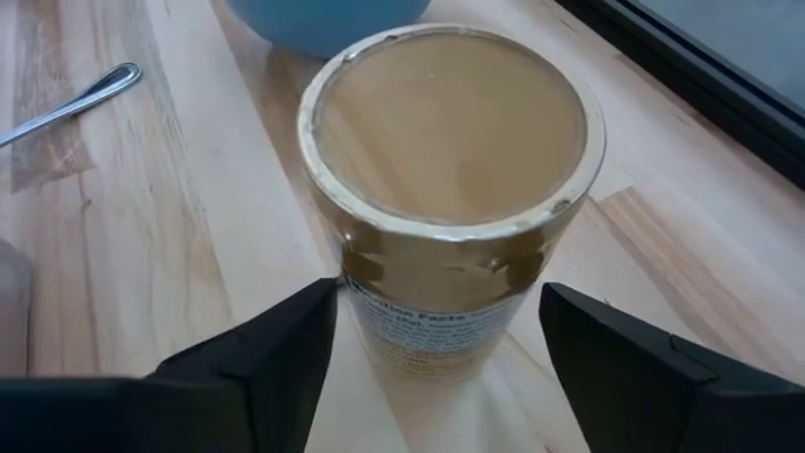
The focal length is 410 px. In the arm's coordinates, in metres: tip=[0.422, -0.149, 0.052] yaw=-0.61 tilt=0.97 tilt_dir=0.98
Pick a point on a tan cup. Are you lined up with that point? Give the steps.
Tan cup: at (450, 130)
Where the gripper would land if lowered vertically: (442, 298)
Error right in the picture ≈ 0.002 m
Error up in the picture ≈ 0.023 m
Picture right, in the arm's axes = (cos(yaw), sin(yaw)) = (cos(-0.61), sin(-0.61)) = (0.820, -0.573)
Picture up, in the arm's axes = (-sin(yaw), cos(yaw)) = (0.573, 0.820)
Move = error right * picture right + error up * picture up = 0.002 * (0.820, -0.573) + 0.023 * (0.573, 0.820) = (0.015, 0.018) m
Goal = tip + move = (0.422, -0.149) + (0.015, 0.018) = (0.437, -0.131) m
Length of the move = sqrt(0.015^2 + 0.018^2) = 0.023 m
Lined up (within 0.02 m)? 0.023 >= 0.02, so no
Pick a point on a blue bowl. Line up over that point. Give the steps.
Blue bowl: at (315, 27)
Where the gripper would land if lowered vertically: (442, 298)
Error right in the picture ≈ -0.056 m
Error up in the picture ≈ 0.161 m
Picture right, in the arm's axes = (cos(yaw), sin(yaw)) = (cos(-0.61), sin(-0.61)) = (0.820, -0.573)
Picture up, in the arm's axes = (-sin(yaw), cos(yaw)) = (0.573, 0.820)
Move = error right * picture right + error up * picture up = -0.056 * (0.820, -0.573) + 0.161 * (0.573, 0.820) = (0.046, 0.164) m
Goal = tip + move = (0.422, -0.149) + (0.046, 0.164) = (0.468, 0.015) m
Length of the move = sqrt(0.046^2 + 0.164^2) = 0.170 m
Lined up to begin with (within 0.02 m)? 0.170 >= 0.02, so no
